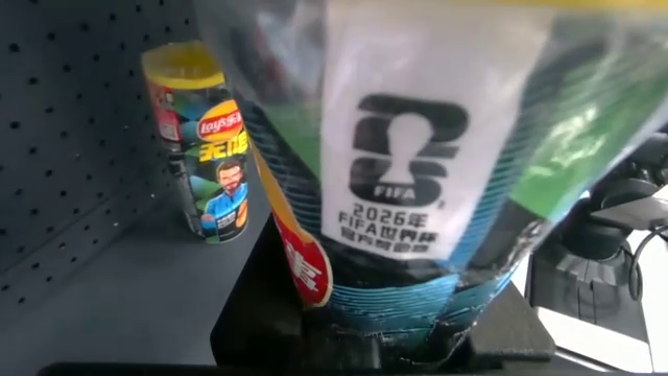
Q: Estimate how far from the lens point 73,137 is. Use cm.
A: approximately 27.7 cm
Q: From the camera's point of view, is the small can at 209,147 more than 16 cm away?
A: yes
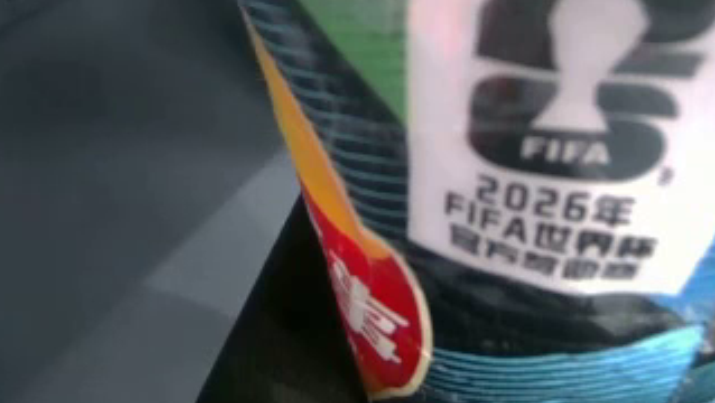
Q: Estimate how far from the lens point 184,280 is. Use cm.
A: approximately 31.6 cm
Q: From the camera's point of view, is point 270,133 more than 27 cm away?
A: yes
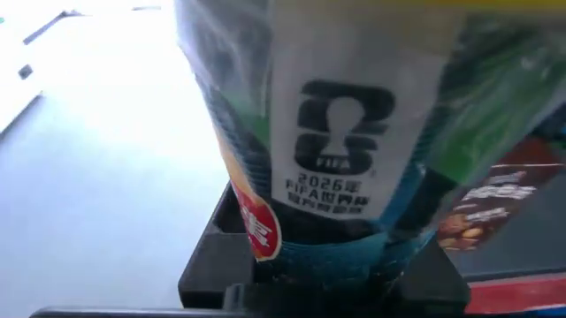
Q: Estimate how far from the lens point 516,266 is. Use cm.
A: approximately 32.4 cm
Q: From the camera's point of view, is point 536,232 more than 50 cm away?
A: no
